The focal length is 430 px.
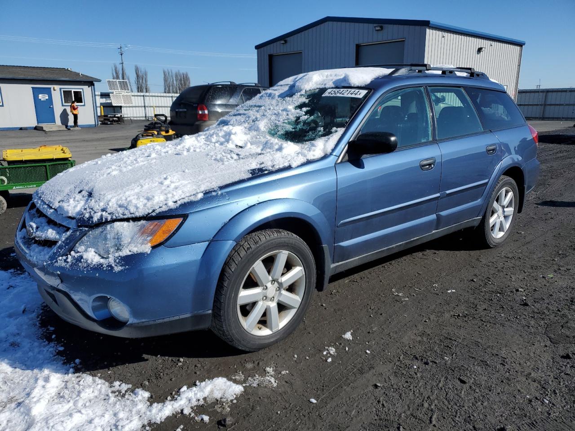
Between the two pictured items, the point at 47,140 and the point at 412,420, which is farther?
the point at 47,140

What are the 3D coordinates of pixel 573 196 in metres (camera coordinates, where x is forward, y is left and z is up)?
(7.16, -4.71, 0.31)

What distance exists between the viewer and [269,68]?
23.1 metres

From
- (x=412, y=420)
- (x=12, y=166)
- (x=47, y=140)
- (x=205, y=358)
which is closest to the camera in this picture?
(x=412, y=420)

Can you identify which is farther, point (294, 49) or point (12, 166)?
point (294, 49)

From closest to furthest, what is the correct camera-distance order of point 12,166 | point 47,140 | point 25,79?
point 12,166
point 47,140
point 25,79

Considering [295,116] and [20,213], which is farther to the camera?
[20,213]

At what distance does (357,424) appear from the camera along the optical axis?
224cm

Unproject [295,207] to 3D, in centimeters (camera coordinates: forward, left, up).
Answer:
(283, -5, 5)

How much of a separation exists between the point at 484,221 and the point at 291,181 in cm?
265

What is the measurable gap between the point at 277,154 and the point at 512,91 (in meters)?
26.1

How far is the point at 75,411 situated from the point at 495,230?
4.25 metres

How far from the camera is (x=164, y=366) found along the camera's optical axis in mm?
2750

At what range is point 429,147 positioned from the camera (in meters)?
3.71

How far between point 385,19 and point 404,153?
16.8 metres

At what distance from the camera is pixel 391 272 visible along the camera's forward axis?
13.7ft

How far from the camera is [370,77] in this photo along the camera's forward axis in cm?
374

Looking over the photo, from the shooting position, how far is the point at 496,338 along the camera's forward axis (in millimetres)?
3014

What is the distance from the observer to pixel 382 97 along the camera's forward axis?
346 cm

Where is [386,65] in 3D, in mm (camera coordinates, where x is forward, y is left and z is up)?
(4535, -1030, 1569)

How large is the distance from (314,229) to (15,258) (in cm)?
335

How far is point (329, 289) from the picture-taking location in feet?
12.6

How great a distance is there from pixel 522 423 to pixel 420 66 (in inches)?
123
